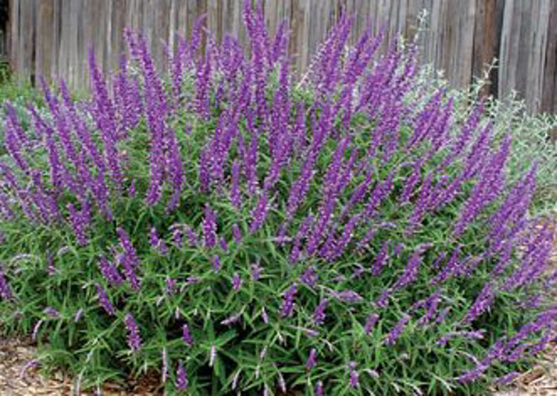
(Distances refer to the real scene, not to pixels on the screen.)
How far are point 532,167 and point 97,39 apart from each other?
8747mm

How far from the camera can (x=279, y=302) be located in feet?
10.2

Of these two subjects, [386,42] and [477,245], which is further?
[386,42]

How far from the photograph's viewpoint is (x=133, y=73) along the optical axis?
394 centimetres

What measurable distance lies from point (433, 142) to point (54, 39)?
32.8 feet

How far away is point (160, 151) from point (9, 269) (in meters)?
0.98

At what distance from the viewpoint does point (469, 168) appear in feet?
11.5

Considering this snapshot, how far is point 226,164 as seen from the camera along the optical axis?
354 cm

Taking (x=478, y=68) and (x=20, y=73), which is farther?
(x=20, y=73)

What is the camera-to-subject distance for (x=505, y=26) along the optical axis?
24.5 feet

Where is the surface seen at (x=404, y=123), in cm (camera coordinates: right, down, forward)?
(65, -39, 407)

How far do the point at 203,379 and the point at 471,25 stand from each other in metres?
5.36

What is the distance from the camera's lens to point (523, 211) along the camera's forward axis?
3.68 meters

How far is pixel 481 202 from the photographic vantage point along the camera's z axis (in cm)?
338

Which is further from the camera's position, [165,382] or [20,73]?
[20,73]

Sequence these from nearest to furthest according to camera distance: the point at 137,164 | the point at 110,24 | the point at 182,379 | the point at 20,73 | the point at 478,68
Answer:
the point at 182,379 → the point at 137,164 → the point at 478,68 → the point at 110,24 → the point at 20,73

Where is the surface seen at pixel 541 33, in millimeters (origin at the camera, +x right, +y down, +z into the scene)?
(2448, -1525, 7324)

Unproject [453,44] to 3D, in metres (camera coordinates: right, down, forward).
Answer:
(1.71, -1.50, 7.71)

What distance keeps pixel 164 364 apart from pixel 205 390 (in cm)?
44

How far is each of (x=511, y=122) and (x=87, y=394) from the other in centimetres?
458

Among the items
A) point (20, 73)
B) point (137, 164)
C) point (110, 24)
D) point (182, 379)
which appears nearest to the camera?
point (182, 379)

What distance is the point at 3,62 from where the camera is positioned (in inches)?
548

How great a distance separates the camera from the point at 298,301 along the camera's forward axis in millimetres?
3117
